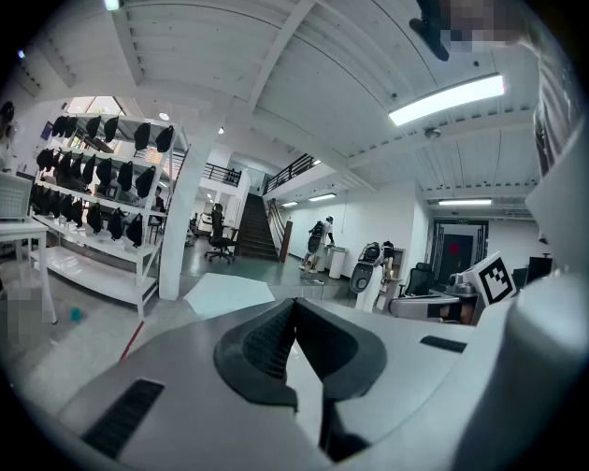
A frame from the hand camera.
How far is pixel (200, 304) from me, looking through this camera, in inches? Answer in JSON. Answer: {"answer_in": 24.4}
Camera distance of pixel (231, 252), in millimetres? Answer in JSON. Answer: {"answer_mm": 3595}
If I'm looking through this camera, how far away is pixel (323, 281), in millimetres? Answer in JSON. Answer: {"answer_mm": 3000}
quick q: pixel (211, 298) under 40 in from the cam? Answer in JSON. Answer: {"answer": true}
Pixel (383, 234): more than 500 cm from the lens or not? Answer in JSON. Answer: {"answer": false}
